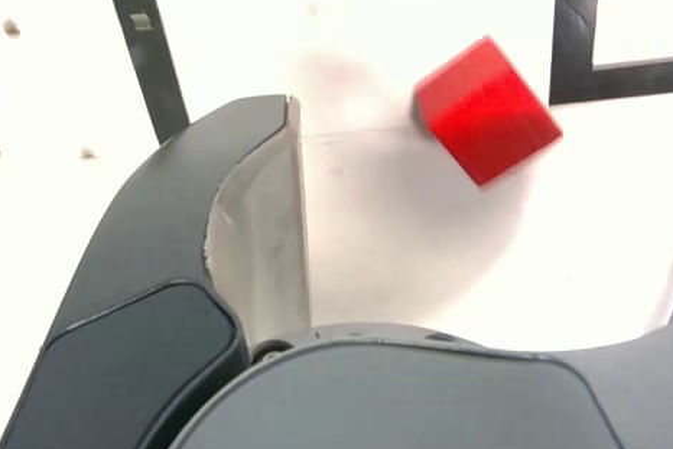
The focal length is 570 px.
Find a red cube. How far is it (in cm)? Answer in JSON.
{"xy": [487, 109], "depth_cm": 22.4}
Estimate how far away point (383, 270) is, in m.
0.316
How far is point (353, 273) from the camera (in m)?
0.319
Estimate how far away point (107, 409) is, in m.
0.062
